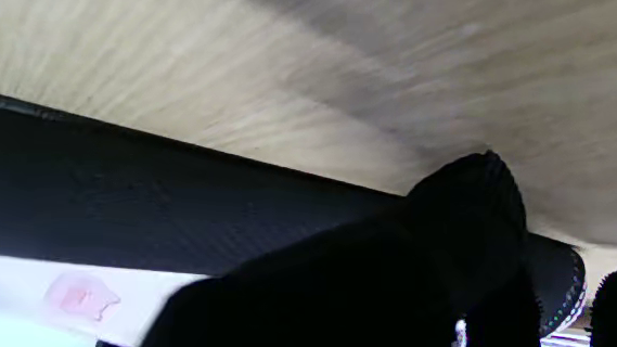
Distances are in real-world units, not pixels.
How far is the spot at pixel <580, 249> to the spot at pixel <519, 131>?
around 95 mm
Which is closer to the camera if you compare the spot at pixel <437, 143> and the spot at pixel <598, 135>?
the spot at pixel <598, 135>
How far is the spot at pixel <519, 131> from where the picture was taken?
around 94 mm
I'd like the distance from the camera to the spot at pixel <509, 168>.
around 114 mm
